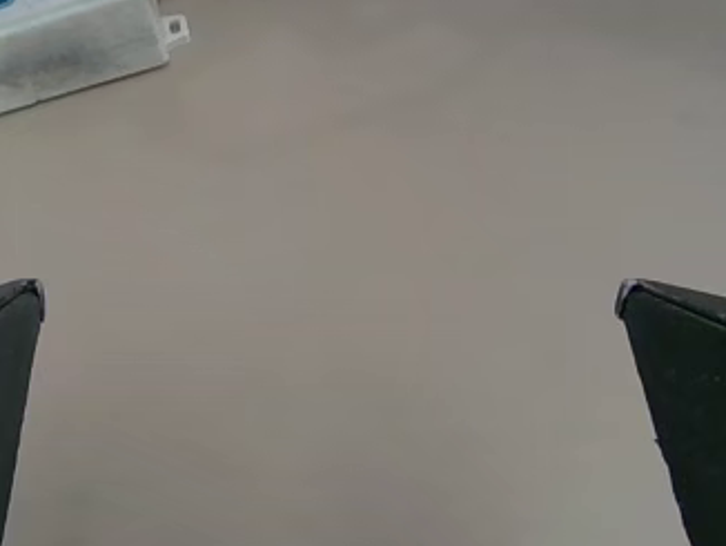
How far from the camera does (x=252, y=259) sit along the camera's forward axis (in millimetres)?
240

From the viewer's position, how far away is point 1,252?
252 millimetres

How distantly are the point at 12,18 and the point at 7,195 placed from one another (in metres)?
0.06

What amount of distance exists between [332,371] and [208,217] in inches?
2.58

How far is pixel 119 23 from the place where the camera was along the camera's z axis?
281 millimetres

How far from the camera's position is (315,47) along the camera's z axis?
292 millimetres

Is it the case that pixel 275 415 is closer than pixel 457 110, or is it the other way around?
pixel 275 415

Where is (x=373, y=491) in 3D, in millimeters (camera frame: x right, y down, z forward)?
(2, 47, 194)

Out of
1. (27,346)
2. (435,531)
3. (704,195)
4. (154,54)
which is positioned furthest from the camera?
(154,54)

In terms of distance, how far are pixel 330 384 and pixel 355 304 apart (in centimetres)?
2.5

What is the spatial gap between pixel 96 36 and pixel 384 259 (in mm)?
128

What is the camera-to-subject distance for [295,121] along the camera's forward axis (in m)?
0.27

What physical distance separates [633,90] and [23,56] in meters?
0.19

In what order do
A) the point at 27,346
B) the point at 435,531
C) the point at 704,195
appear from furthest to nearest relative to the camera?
the point at 704,195
the point at 435,531
the point at 27,346

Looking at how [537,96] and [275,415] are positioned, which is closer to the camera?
[275,415]

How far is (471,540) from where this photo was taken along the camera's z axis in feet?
0.61

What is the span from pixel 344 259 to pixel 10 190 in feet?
0.37

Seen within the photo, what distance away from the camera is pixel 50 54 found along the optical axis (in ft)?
0.92

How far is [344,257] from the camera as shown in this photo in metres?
0.24

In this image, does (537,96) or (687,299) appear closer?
(687,299)

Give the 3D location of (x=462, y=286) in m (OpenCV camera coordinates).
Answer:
(0.024, 0.003, 0.227)

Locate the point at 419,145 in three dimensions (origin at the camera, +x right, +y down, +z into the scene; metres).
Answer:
(0.016, -0.037, 0.260)

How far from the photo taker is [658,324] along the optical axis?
0.10 metres
